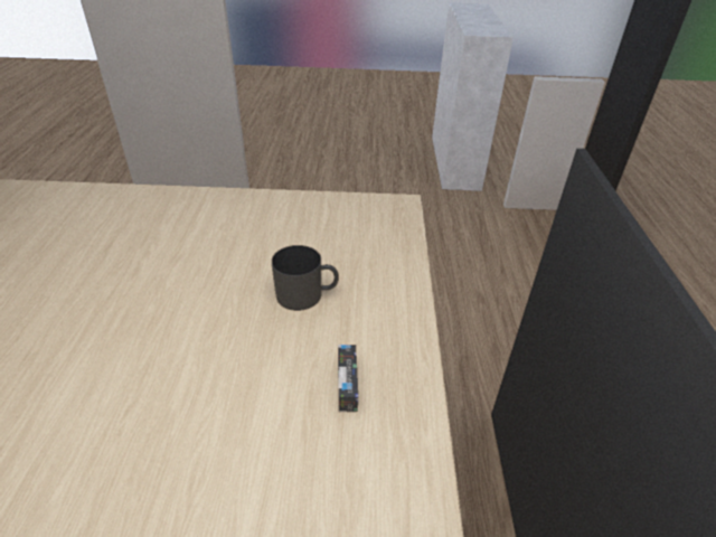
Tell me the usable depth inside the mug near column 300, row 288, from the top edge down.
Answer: approx. 8.1 centimeters
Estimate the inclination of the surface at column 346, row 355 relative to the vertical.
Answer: approx. 90 deg
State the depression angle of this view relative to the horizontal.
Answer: approx. 39 deg
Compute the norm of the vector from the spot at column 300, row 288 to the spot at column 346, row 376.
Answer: approx. 20.1 centimeters
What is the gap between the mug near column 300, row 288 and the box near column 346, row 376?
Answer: approx. 13.4 centimeters
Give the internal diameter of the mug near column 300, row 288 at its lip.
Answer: approx. 8.8 centimeters
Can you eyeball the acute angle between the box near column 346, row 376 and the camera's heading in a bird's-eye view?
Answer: approx. 3 deg
